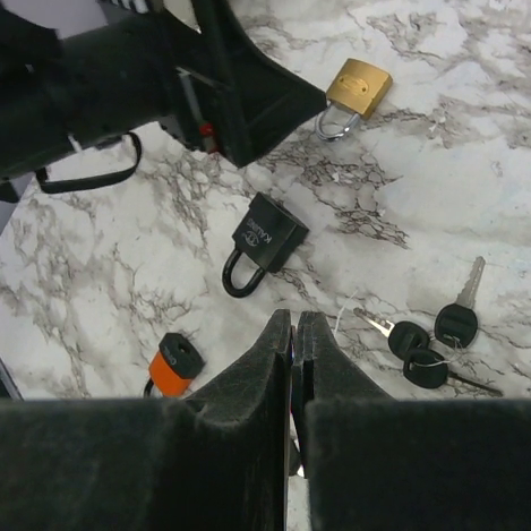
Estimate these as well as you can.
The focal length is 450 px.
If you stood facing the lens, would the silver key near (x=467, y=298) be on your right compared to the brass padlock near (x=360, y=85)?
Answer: no
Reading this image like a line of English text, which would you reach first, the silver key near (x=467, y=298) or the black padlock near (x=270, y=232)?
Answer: the black padlock
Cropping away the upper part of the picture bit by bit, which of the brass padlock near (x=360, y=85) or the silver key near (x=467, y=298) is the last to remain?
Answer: the silver key
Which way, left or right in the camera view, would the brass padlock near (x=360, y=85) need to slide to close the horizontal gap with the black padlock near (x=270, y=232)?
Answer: left
